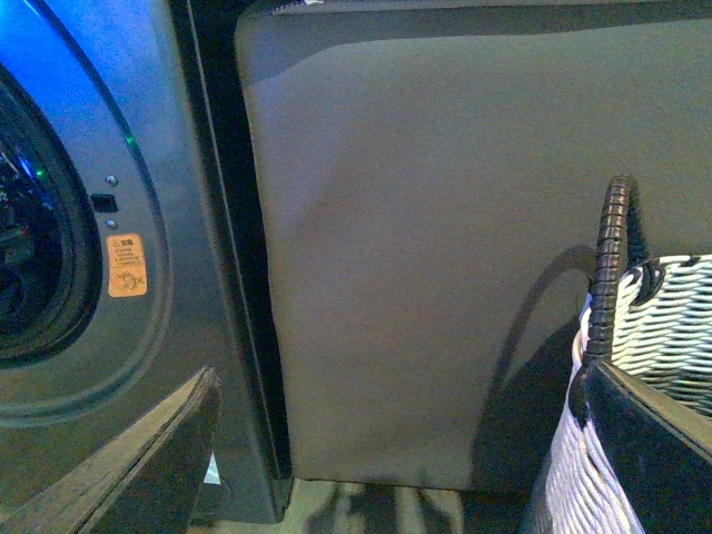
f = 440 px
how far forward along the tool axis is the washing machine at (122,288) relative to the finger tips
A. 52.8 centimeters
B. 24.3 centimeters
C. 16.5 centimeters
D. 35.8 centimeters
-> B. 24.3 centimeters
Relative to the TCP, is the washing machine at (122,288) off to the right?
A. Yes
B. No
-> B. No
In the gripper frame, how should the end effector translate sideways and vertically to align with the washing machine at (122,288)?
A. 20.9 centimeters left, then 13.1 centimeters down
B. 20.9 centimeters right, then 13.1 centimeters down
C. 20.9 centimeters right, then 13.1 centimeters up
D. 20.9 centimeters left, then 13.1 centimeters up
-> A. 20.9 centimeters left, then 13.1 centimeters down
